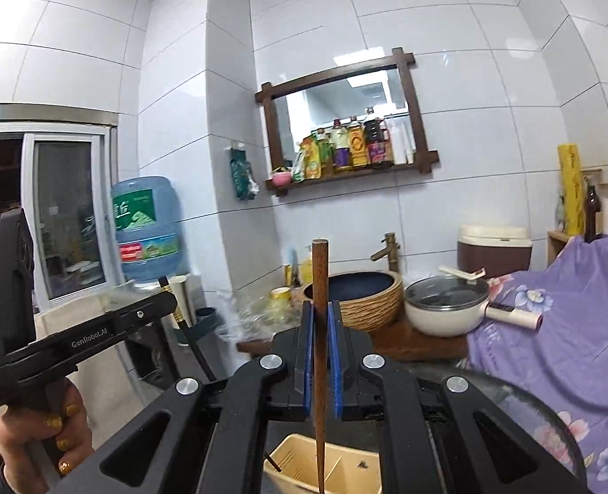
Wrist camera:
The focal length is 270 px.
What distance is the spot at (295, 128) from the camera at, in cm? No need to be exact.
122cm.
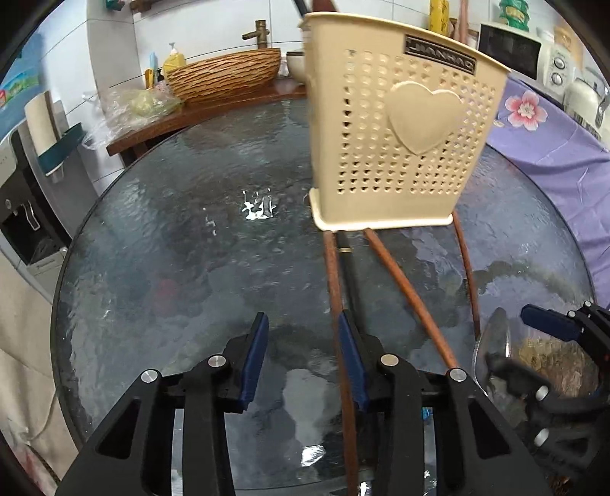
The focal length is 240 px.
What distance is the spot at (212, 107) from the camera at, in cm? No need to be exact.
50cm.
